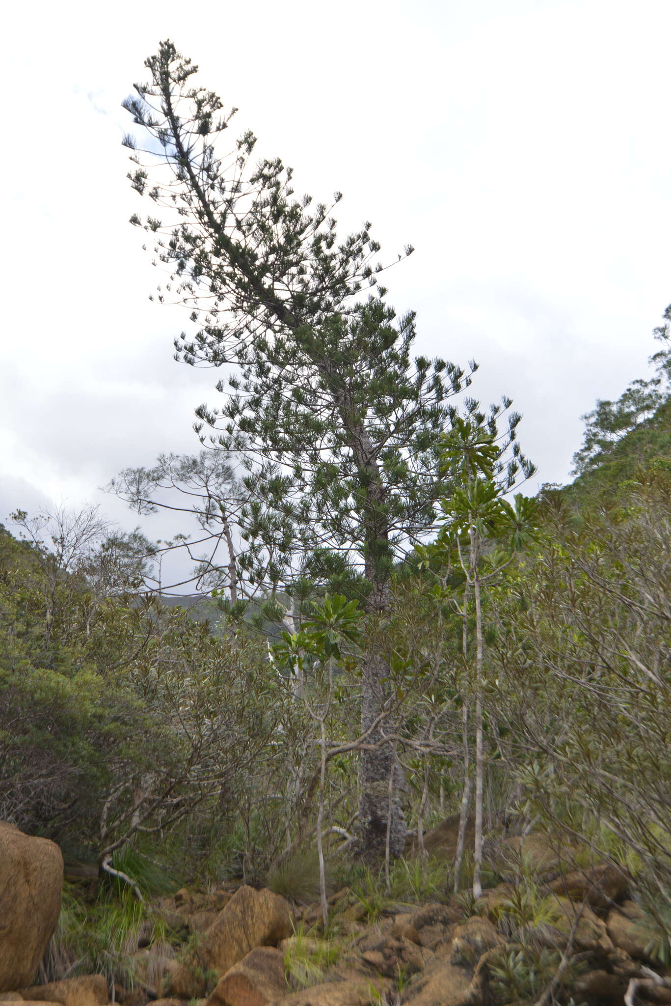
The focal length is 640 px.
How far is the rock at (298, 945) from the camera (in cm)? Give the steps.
Endpoints: (279, 944), (320, 946)
Real size ≈ 24.4 cm
Size in pixels = √((320 - 279)² + (946 - 944)²) = 41 px
Depth = focal length · real size / size in pixels = 640 · 24.4 / 41 = 380.9 cm
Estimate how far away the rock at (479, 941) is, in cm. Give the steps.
Endpoints: (450, 961), (492, 923)
Real size ≈ 28.0 cm
Size in pixels = √((492 - 450)² + (961 - 923)²) = 57 px
Depth = focal length · real size / size in pixels = 640 · 28.0 / 57 = 314.4 cm
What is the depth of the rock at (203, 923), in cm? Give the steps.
Endpoints: (188, 917), (216, 917)
Real size ≈ 20.1 cm
Size in pixels = 216 - 188 = 28 px
Depth = focal length · real size / size in pixels = 640 · 20.1 / 28 = 459.4 cm
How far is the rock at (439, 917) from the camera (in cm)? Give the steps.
Endpoints: (409, 922), (460, 912)
Real size ≈ 33.3 cm
Size in pixels = √((460 - 409)² + (922 - 912)²) = 52 px
Depth = focal length · real size / size in pixels = 640 · 33.3 / 52 = 409.8 cm
